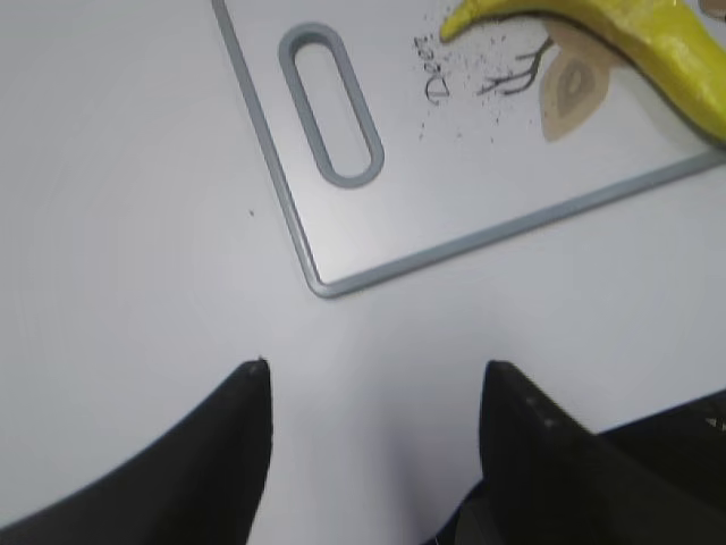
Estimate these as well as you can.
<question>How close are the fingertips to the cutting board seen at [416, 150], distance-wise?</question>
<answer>229mm</answer>
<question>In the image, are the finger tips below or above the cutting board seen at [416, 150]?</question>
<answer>below</answer>
